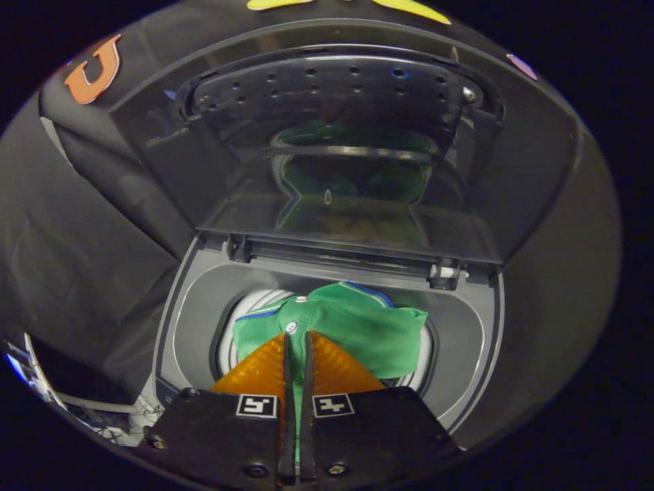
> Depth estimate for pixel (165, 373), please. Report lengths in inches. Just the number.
6.1
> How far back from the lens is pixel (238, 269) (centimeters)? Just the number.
23.6
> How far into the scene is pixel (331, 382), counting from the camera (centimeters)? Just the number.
8.3
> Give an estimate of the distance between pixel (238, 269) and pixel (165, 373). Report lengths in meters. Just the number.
0.179
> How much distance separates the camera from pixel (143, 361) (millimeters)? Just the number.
669
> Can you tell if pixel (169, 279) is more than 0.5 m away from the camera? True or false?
True
